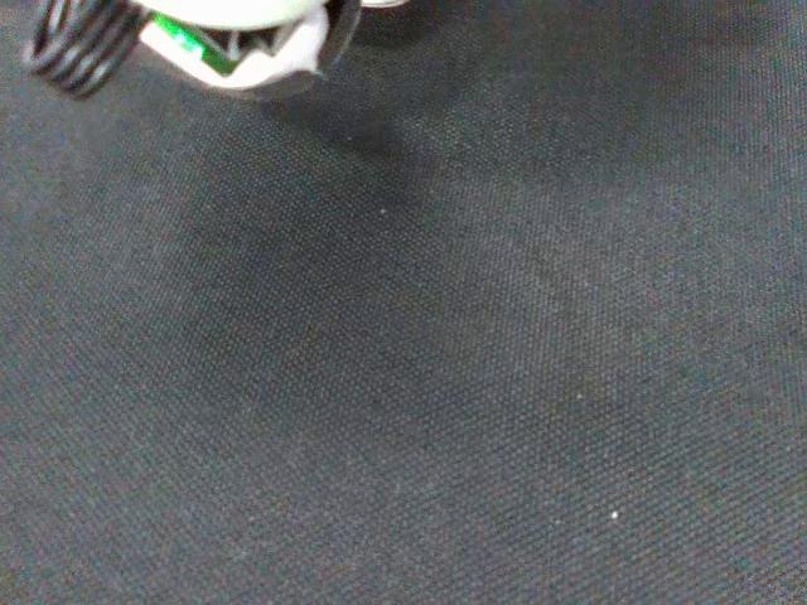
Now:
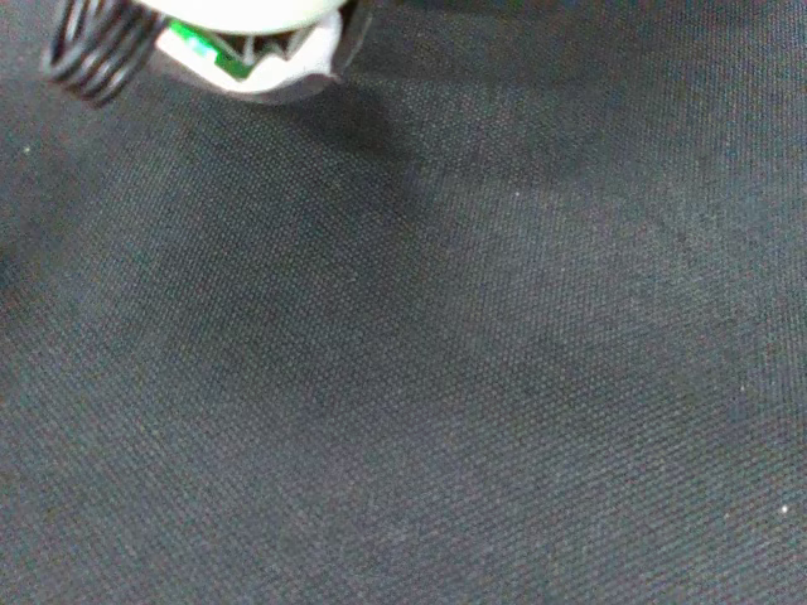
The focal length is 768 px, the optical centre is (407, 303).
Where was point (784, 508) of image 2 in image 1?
[615, 514]
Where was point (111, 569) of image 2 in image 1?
out of view
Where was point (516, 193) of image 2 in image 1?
[379, 209]
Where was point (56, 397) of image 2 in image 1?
out of view
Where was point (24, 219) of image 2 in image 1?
out of view
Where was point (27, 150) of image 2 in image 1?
out of view
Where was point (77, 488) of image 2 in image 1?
out of view
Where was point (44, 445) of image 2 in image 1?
out of view
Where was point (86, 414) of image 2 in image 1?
out of view
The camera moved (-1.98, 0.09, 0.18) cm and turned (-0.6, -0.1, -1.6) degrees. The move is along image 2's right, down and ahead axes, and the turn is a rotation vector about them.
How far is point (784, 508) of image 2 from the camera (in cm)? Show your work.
Match in image 1: (615, 514)
Lens distortion: small
Corrected for the turn = (615, 514) rotated by (0.6, 0.1, 1.6) degrees = (610, 511)
Disparity in x = 610 - 784 = -174 px
Pixels from centre = 610 - 407 = 203 px
Depth = (focal length · move right - pixels from centre · move ahead) / disparity = (768 · (-1.98) - 203 · 0.18) / (-174) = (-1520.64 - 36.54) / (-174) = -1557.18 / (-174) = 8.9 cm
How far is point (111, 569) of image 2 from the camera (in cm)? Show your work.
Match in image 1: out of view, so can't triangulate
Estimated depth ≈ 8.9 cm
